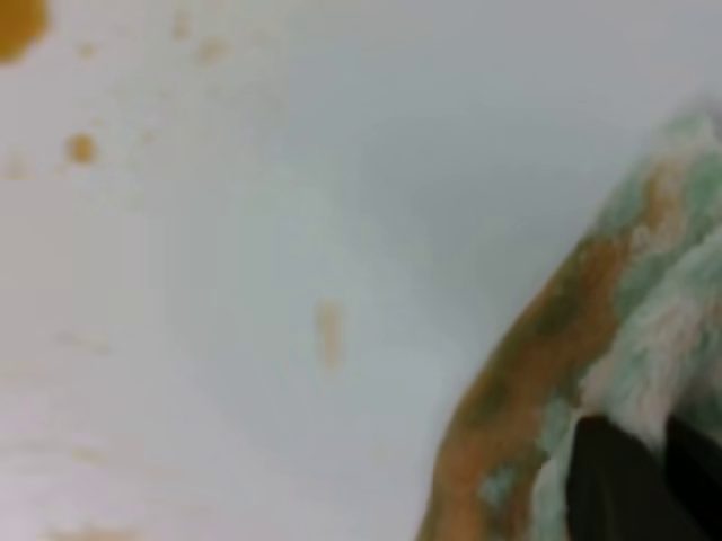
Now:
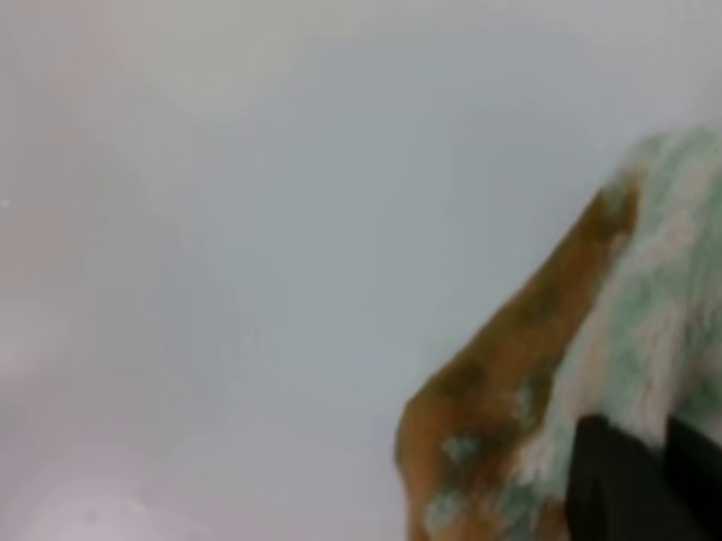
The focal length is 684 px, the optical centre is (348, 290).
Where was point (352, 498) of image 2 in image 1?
out of view
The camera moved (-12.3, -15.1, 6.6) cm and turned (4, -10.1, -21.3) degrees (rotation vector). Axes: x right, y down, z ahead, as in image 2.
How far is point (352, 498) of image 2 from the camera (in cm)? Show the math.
Match in image 1: out of view, so can't triangulate
Estimated depth ~ 14.3 cm
